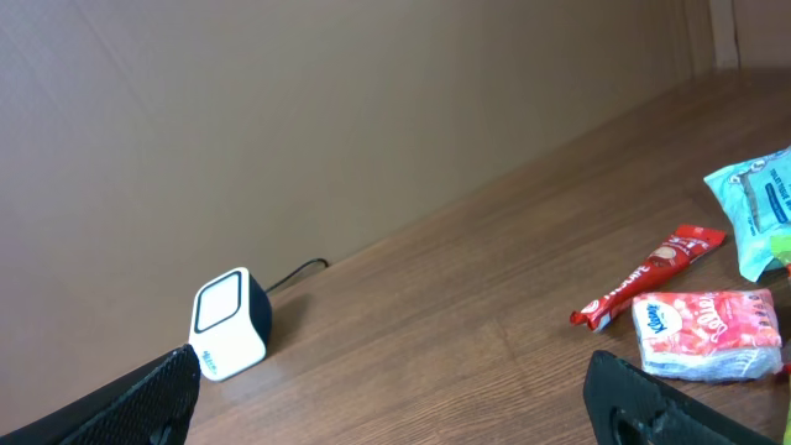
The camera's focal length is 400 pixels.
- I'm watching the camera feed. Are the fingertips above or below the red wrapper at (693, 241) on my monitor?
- Below.
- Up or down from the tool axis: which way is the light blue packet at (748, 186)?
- Down.
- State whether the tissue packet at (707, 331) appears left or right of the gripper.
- Right.
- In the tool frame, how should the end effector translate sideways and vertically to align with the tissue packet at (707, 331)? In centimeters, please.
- 18.9 cm to the right / 8.9 cm down.
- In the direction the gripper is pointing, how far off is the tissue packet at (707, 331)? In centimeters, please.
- 11.9 cm.
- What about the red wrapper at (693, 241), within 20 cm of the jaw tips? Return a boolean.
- False
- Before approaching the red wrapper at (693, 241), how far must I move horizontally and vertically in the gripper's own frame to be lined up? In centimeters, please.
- 25.0 cm to the right / 8.2 cm down.
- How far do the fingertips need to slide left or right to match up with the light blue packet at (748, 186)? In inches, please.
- 11.5 in to the right.
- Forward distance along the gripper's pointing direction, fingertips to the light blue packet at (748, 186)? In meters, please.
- 0.239 m.
